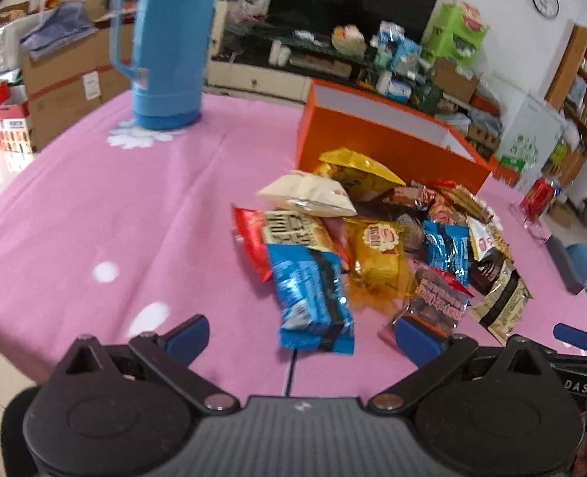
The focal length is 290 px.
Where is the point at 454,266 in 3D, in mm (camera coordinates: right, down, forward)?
(172, 28, 272)

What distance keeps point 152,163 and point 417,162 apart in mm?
354

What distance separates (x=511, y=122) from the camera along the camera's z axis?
55.30 inches

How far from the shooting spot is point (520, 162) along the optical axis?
148.4 cm

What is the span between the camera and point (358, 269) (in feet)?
0.809

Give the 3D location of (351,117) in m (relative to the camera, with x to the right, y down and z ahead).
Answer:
(0.068, -0.146, 0.318)

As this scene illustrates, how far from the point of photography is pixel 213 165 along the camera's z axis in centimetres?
35.6

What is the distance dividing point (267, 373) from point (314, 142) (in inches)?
10.74

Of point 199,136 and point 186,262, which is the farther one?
point 199,136

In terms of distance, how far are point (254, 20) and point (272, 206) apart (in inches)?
63.79

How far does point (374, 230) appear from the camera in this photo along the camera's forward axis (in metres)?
0.263

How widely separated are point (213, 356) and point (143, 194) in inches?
8.08

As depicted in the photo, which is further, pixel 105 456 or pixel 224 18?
pixel 224 18

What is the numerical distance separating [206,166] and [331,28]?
168.9cm

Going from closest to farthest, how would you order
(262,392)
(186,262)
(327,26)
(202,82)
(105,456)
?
(105,456)
(262,392)
(186,262)
(202,82)
(327,26)

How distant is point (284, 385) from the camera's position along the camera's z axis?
18.4 cm

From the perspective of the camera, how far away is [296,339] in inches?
7.46

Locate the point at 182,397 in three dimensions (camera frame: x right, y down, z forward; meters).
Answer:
(-0.029, 0.041, 0.062)

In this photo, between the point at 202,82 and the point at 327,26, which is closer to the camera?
the point at 202,82

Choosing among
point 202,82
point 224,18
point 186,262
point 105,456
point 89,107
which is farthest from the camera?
point 224,18

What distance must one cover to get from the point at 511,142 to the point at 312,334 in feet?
6.903

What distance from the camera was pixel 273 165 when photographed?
38.7cm

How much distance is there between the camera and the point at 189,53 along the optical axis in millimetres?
349
